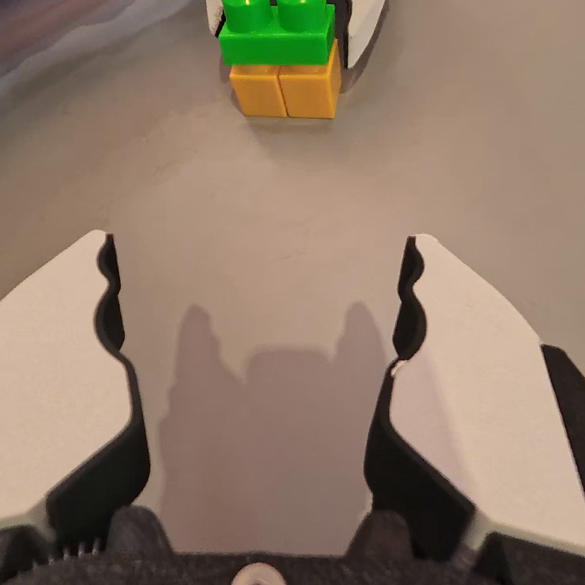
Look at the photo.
Between the surface at column 518, row 426 and the grey counter located at column 556, row 190, which is further from where the shot was taken? -> grey counter located at column 556, row 190
What's the camera depth reading for the surface at column 86, row 261, in centimetres? Digits only. -> 10.5
If you stretched a string from the yellow block located at column 291, row 92 straight to the grey counter located at column 556, row 190, how long would it be, in centimetres? Digits only. -> 16.4
